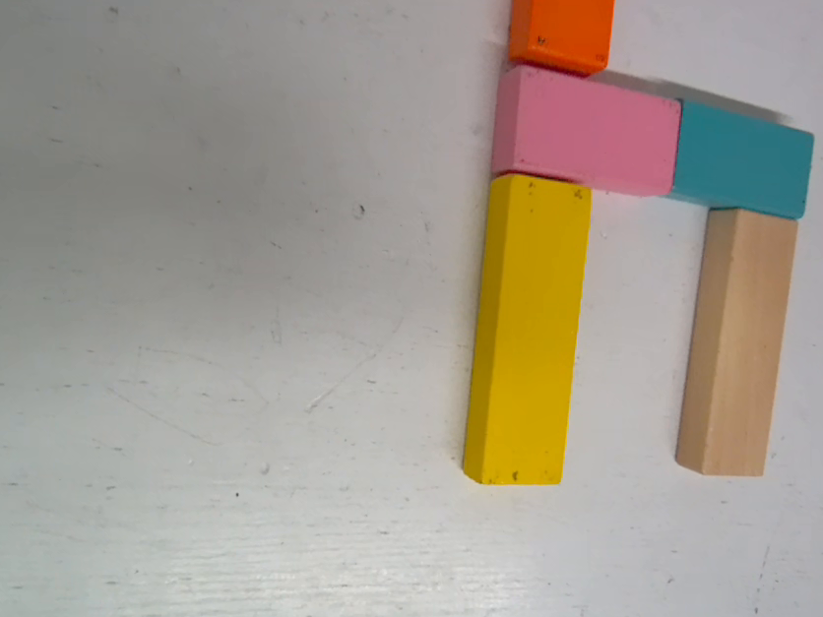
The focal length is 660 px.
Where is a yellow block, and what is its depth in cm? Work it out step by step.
Location: (522, 346)
Edges: (477, 326), (576, 336)
Size in the image = √((576 - 477)² + (336 - 326)²) = 100 px
Actual size ≈ 3.1 cm
Depth = focal length × actual size / size in the image = 660 × 3.1 / 100 = 20.5 cm
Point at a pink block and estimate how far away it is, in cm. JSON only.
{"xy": [587, 133], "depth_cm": 20.1}
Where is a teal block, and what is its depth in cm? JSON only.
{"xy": [744, 161], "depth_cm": 22.3}
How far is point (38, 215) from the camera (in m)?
0.168
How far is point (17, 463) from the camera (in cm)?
17.2
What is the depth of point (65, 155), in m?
0.168
